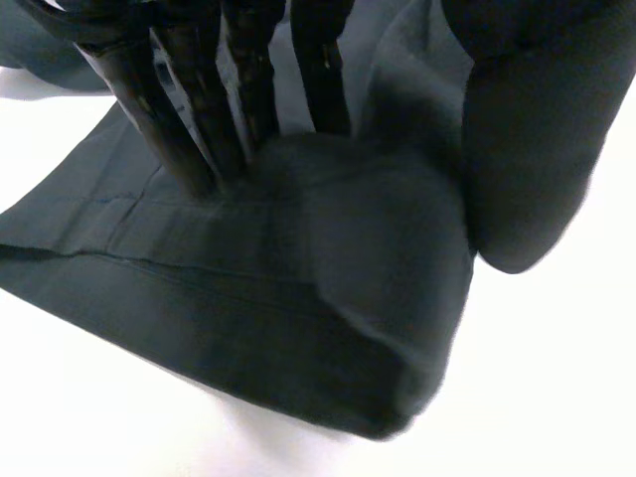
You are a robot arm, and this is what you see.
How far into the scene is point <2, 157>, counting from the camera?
27.5cm
